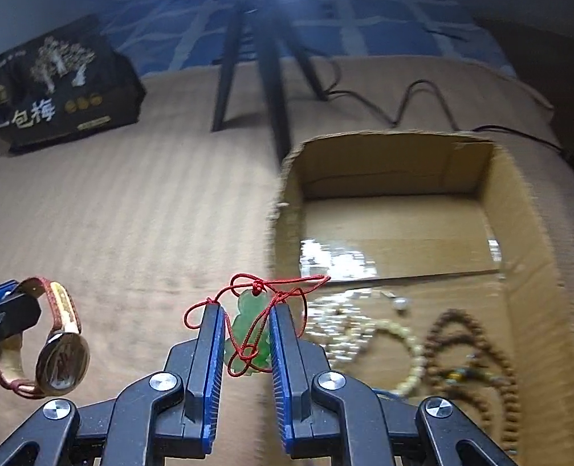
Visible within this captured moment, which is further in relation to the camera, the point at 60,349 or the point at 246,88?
the point at 246,88

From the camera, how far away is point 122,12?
757 mm

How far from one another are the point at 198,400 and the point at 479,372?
19.6cm

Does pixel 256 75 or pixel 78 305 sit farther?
pixel 256 75

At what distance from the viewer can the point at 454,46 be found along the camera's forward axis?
1.495 feet

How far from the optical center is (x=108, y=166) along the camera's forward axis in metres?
0.358

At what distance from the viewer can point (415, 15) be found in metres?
0.539

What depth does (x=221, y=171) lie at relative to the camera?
0.332 metres

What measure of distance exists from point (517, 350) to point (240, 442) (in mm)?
198

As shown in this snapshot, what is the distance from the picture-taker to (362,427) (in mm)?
66

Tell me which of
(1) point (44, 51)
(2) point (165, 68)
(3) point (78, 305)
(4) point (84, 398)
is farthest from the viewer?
(2) point (165, 68)

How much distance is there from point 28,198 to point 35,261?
0.366 feet

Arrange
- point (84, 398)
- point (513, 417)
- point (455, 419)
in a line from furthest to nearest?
point (84, 398) > point (513, 417) > point (455, 419)

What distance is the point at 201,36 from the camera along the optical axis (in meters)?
0.553

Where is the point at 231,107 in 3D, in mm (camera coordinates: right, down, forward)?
(-63, -146, 388)

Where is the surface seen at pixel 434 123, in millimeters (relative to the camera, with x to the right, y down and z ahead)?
(159, -114, 338)

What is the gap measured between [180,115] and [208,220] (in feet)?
0.566

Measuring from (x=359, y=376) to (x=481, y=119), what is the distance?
0.305 m

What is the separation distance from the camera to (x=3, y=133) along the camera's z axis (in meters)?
0.366

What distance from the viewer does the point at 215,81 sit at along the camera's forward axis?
419mm

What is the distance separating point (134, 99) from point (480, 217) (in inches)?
15.95

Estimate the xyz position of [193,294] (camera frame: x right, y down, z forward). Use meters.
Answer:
(-0.071, 0.047, 0.259)

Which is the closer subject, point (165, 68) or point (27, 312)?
point (27, 312)
